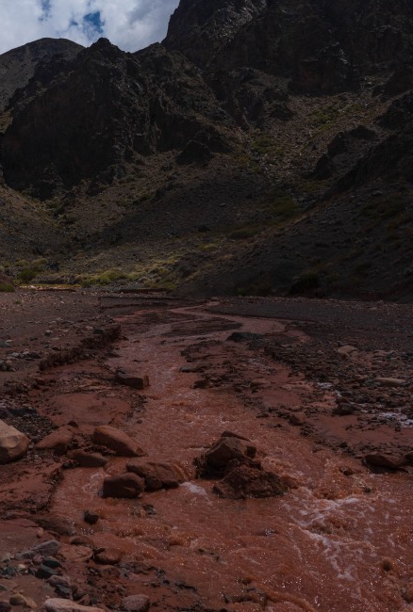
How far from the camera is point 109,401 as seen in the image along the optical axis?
1165 centimetres

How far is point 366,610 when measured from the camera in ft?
17.9

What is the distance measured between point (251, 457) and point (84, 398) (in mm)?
4408

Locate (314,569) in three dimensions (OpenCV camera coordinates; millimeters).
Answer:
(1103, 2684, 6082)

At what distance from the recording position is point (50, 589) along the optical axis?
4719 millimetres

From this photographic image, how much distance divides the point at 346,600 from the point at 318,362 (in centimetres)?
945

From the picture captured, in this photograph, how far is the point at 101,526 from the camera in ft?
21.5

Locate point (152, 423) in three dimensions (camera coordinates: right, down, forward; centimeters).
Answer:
(-99, 213, 1058)

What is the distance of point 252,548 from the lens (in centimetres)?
639

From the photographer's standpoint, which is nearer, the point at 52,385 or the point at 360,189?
the point at 52,385

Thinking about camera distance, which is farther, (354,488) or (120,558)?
(354,488)

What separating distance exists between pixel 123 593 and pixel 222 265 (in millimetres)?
43229

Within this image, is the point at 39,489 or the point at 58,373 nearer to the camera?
the point at 39,489

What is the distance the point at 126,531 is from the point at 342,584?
232 cm

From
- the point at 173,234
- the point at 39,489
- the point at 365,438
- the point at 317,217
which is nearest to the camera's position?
the point at 39,489

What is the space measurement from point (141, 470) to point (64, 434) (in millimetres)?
1861

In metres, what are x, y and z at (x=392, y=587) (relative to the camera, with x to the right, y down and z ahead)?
(1.79, 2.70, 5.74)

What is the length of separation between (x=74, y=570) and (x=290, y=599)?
2.02 metres

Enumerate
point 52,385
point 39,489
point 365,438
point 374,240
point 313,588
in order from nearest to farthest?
point 313,588, point 39,489, point 365,438, point 52,385, point 374,240

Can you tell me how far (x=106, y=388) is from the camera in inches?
498

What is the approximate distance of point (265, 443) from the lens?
30.8 feet

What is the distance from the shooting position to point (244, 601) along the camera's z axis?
17.8ft

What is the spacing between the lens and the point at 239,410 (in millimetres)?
11264
